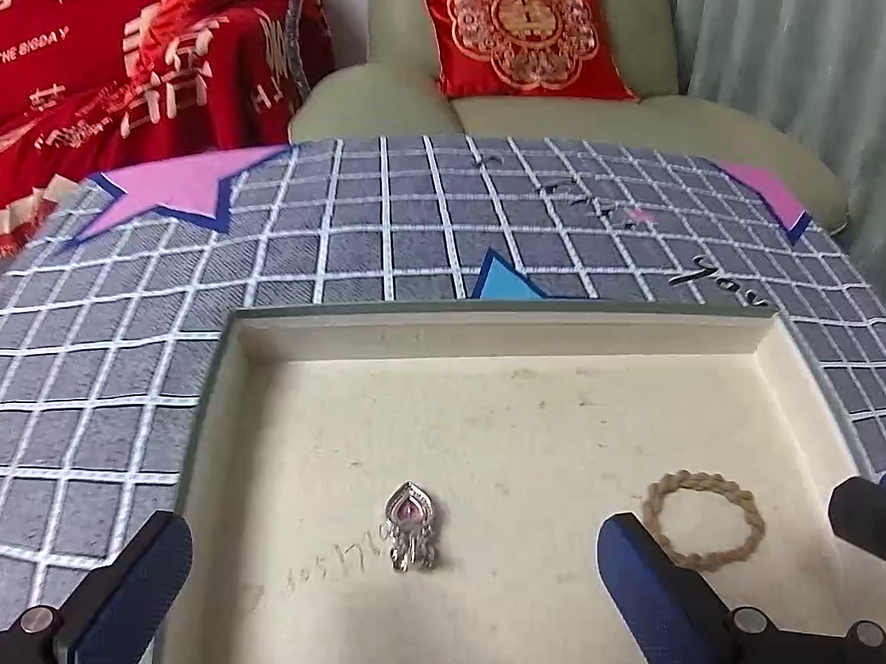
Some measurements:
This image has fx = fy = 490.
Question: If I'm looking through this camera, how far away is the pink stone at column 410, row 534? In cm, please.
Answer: 16.8

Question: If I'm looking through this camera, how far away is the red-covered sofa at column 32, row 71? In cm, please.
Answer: 95.8

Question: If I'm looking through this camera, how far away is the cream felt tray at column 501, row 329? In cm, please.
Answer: 22.0

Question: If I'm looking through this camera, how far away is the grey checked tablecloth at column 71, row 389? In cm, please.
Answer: 22.7

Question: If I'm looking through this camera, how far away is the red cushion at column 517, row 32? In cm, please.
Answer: 75.7

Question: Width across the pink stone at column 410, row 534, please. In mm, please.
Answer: 20

